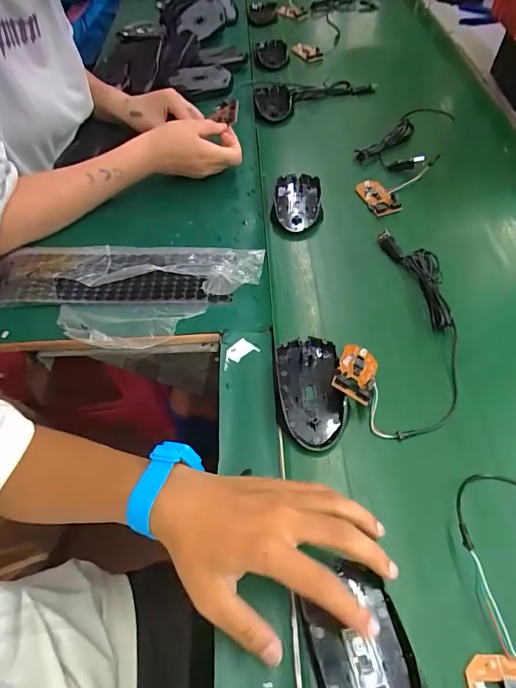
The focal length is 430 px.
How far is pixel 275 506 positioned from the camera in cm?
29.1

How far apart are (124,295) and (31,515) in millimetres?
230

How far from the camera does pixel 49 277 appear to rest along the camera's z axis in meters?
0.48

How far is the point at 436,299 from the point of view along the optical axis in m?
0.46

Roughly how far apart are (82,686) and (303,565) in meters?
0.25

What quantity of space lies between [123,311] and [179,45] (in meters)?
0.58

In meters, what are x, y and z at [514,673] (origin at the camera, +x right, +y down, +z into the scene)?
(0.164, 0.211, 0.278)

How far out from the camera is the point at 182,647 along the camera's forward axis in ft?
1.26

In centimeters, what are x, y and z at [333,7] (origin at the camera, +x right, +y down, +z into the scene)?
(17.8, -79.3, 102.5)

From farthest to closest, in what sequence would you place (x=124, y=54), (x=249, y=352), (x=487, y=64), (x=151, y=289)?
(x=124, y=54) > (x=487, y=64) > (x=151, y=289) > (x=249, y=352)

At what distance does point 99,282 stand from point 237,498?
304mm

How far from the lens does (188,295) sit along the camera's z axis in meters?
0.47

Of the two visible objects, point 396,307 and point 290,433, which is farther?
point 396,307

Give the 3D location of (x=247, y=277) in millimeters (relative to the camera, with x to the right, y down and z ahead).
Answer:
(-12, -73, 471)

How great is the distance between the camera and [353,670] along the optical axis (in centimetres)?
28.3

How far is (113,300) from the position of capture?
1.547 feet

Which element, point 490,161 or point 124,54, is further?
point 124,54

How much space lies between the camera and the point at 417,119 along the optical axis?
65.3 cm

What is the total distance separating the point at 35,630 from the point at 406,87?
1.13m

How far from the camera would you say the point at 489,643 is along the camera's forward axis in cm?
29.4

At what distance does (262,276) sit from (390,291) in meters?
0.20

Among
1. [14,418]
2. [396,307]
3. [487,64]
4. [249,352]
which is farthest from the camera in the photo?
[487,64]
